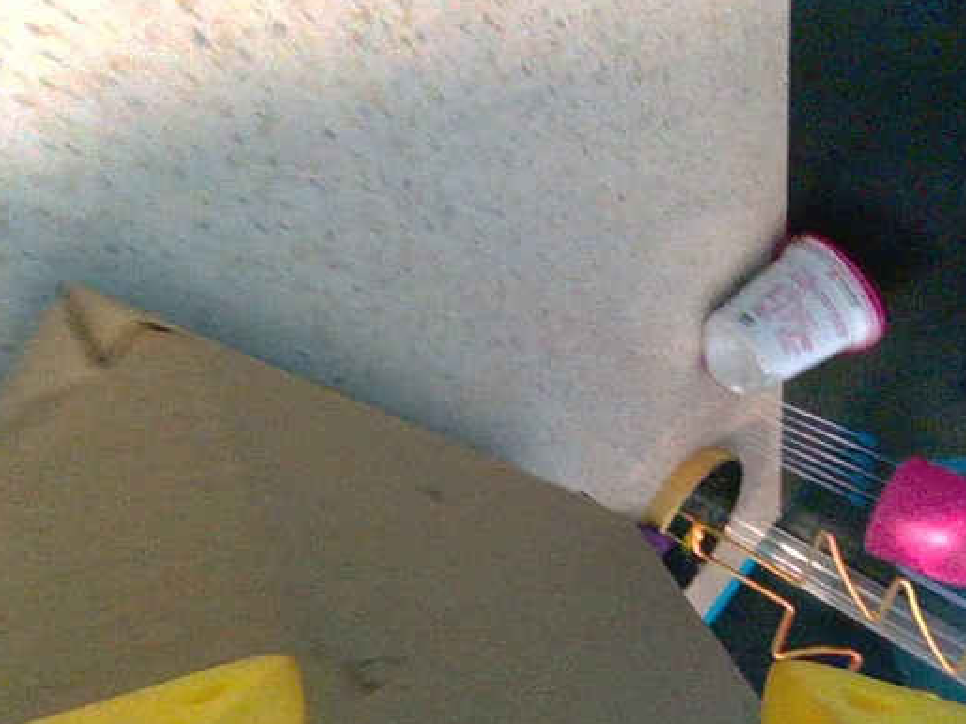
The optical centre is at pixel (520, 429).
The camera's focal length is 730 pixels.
What translation vector, in centimetres, points from the camera to the cup? Axes: x right, y down, z forward. -> (19.9, -8.4, 50.0)
